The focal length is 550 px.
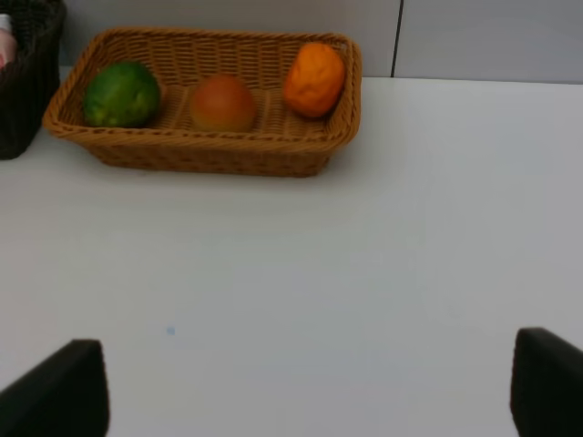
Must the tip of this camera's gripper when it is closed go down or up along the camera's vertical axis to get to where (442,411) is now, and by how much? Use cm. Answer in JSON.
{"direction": "down", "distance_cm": 10.1}

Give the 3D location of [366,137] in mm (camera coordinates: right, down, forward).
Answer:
(84, -94, 606)

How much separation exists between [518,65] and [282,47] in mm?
283

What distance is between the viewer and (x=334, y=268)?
0.48 m

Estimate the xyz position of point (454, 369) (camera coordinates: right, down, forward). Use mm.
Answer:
(121, 108, 408)

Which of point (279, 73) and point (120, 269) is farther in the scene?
point (279, 73)

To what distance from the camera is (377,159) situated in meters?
0.58

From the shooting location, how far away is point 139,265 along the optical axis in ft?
1.59

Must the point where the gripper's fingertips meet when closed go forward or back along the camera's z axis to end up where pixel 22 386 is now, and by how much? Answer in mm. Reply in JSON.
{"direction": "back", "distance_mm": 25}

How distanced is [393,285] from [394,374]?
8.2 cm

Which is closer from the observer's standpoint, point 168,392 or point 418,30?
point 168,392

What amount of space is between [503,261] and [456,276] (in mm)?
46

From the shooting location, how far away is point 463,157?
1.896 feet

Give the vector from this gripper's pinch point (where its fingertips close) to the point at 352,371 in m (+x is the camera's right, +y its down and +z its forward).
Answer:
(0.041, 0.080, 0.288)

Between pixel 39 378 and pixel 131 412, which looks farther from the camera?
pixel 131 412

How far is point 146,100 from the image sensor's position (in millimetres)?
571

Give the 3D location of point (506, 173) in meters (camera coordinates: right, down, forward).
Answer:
(0.219, -0.050, 0.559)

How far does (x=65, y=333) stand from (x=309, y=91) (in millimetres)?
322

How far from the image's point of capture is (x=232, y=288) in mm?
464

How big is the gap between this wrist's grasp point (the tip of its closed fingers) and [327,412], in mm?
287

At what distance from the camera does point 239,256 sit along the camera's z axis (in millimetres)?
488

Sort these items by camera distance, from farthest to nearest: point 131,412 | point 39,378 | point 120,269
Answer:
point 120,269, point 131,412, point 39,378

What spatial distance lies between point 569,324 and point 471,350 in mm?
84

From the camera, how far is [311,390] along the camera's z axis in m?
0.40

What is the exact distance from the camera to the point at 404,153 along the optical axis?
1.922 ft

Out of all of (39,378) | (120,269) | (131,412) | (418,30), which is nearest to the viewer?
(39,378)

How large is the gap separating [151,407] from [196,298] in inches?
3.80
